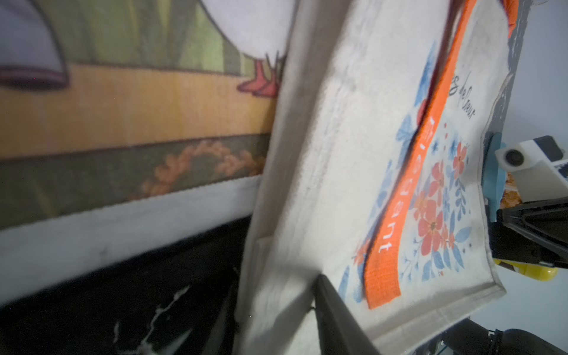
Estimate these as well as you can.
[request] Is the spot at 267,122 in front of the spot at 414,340, as seen from the camera?
[reply] yes
[request] Is the spot at 428,273 in front of the spot at 108,224, as seen from the camera?
[reply] no
[request] Is the spot at 281,327 in front of the spot at 164,32, as seen from the camera?
[reply] no
[request] How far from the camera would you say the spot at 286,308 is? Use a full sentence.
[reply] The camera sees the spot at 286,308 at a depth of 0.081 meters.
